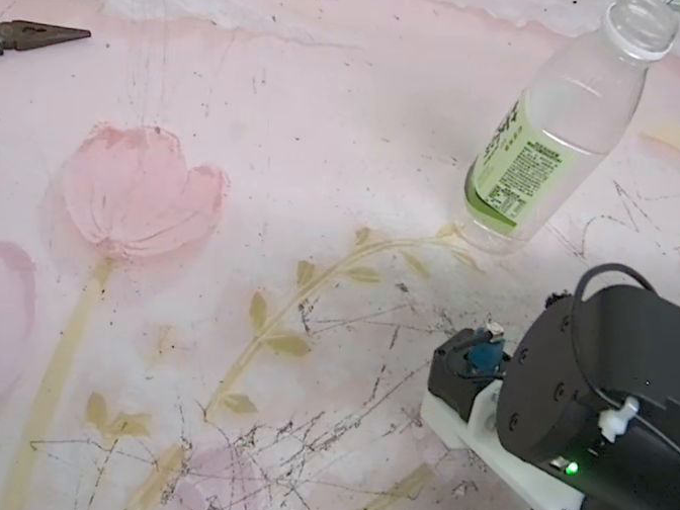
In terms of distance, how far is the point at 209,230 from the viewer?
0.464m

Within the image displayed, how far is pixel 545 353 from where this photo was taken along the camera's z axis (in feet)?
0.845

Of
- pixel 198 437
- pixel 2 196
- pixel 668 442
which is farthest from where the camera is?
pixel 2 196

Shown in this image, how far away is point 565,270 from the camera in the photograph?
55.1cm

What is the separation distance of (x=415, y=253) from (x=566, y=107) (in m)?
0.147

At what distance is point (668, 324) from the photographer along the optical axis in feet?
0.755

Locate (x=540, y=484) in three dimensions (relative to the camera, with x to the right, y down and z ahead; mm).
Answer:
(85, 91, 309)

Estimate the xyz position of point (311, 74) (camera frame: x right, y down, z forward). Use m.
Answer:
(-0.027, -0.146, 0.573)

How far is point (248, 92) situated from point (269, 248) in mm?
138

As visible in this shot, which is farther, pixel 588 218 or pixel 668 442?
pixel 588 218

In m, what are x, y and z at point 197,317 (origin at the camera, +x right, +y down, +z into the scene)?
(-0.091, 0.035, 0.428)

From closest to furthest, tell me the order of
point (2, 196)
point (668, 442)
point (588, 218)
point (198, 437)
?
point (668, 442) < point (198, 437) < point (2, 196) < point (588, 218)

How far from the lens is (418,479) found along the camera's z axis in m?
0.425

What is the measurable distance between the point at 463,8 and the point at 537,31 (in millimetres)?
85

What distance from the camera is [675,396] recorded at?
21.4 centimetres

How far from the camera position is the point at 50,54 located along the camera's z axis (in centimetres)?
49.2

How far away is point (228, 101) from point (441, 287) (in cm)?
21.2

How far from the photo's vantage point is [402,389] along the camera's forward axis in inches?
17.77

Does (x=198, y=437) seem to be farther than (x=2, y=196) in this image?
No

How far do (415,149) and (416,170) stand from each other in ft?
0.073

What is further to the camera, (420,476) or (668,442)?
(420,476)

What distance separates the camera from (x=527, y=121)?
0.445 metres

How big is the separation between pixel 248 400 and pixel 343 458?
6.5 cm
